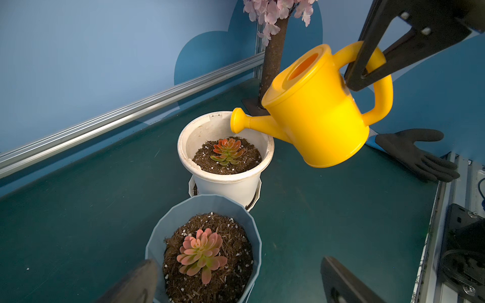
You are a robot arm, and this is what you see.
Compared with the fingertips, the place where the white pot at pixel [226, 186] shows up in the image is higher.
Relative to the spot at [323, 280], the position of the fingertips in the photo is higher.
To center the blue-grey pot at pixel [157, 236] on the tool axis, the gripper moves 10.5 cm to the left and 8.8 cm down.
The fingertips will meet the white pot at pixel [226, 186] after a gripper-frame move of 2.0 cm to the left, 6.0 cm down and 15.4 cm forward.
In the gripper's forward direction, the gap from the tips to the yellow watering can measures 13.6 cm.
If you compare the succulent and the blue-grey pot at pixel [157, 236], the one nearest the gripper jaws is the blue-grey pot.
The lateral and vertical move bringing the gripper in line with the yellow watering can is 9.3 cm to the right and 4.7 cm up.
